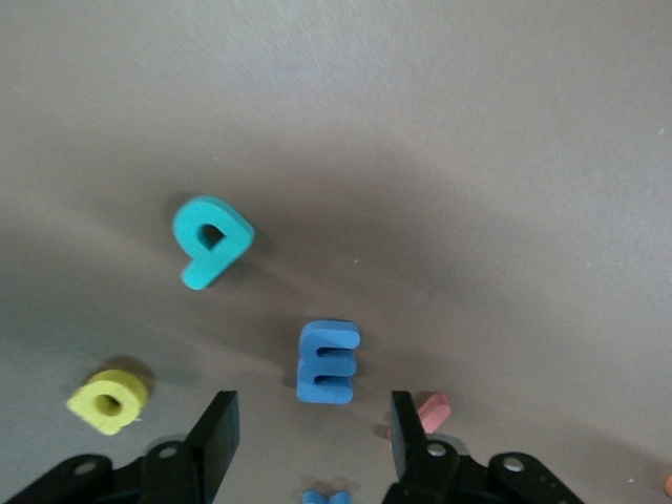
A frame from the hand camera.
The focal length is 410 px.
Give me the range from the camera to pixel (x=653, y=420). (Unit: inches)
7.9 inches
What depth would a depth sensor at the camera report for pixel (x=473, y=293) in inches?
6.7 inches
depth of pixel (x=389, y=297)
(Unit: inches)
6.6 inches
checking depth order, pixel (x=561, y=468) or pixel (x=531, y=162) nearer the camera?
pixel (x=531, y=162)
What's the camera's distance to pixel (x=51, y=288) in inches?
6.2 inches
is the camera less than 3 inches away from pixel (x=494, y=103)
no
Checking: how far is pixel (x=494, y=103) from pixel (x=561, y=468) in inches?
7.3 inches
